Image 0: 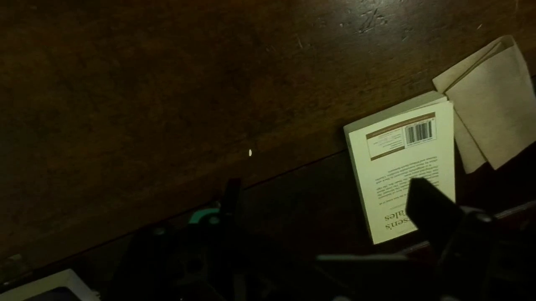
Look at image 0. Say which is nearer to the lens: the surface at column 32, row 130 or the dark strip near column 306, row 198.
surface at column 32, row 130
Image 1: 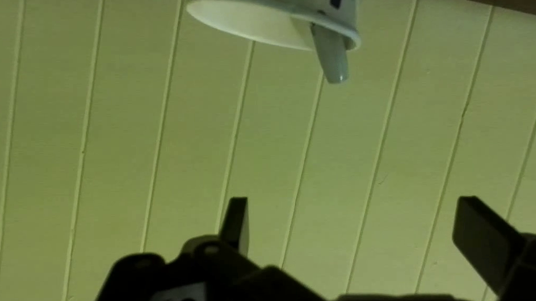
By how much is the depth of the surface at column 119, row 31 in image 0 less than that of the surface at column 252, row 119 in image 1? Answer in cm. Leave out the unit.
10.5
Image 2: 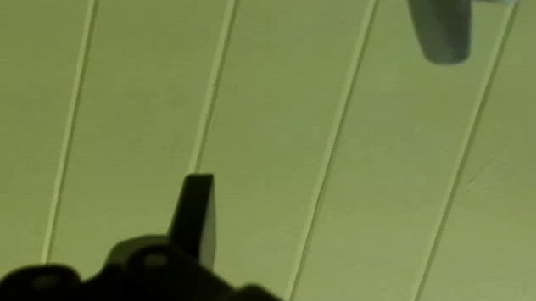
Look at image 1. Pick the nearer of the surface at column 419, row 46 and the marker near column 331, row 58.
marker near column 331, row 58
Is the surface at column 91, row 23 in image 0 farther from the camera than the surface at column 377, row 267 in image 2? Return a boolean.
False
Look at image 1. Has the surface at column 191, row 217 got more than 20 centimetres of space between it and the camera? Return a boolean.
True
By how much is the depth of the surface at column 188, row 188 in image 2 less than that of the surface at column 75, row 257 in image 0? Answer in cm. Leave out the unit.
26.6
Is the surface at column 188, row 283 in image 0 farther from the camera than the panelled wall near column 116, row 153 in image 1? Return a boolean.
False
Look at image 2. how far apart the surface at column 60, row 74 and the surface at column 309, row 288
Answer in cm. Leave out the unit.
21.3
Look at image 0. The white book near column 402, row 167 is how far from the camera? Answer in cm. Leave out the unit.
40.1
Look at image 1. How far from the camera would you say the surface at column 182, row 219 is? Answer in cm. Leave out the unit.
44.8
